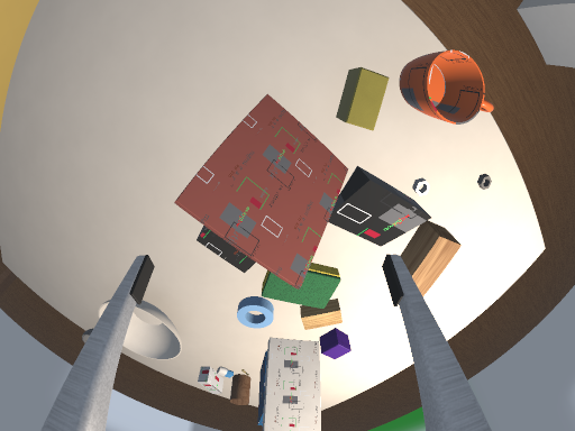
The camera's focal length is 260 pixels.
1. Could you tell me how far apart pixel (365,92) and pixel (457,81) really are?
120 millimetres
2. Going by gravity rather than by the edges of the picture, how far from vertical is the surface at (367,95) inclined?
90 degrees
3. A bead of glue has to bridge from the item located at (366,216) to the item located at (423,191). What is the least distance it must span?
9 millimetres
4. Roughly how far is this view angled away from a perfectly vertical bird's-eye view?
28 degrees
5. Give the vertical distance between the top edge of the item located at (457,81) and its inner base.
66 millimetres
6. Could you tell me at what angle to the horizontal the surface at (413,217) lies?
31 degrees
